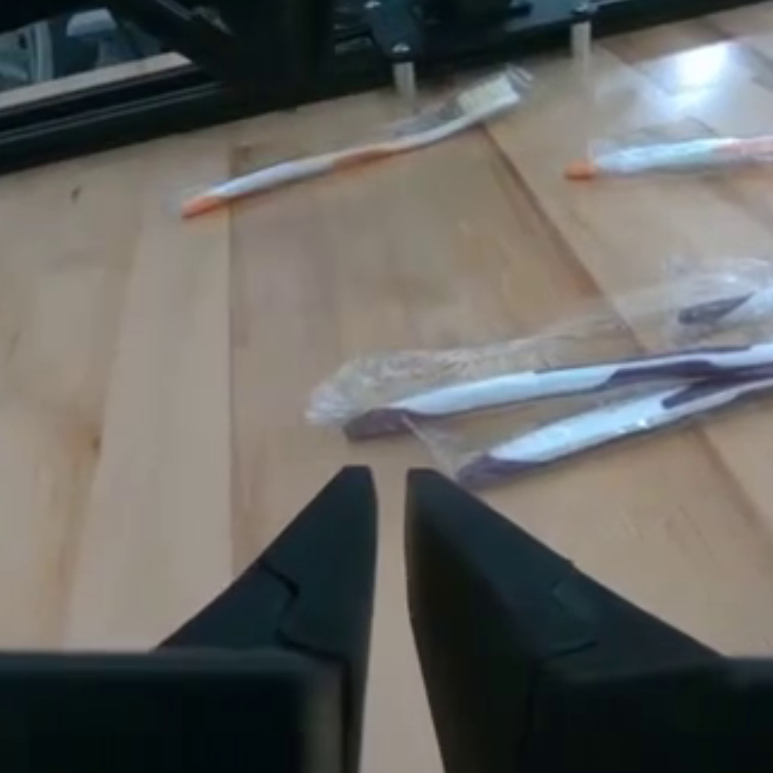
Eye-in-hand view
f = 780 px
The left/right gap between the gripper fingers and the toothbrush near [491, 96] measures 7.7 centimeters right.
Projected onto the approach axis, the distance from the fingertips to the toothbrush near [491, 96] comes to 35.0 centimeters.
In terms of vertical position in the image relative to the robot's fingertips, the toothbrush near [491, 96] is further up.
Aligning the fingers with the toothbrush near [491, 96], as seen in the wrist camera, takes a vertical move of 4.4 centimeters up.
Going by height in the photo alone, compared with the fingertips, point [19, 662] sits lower.
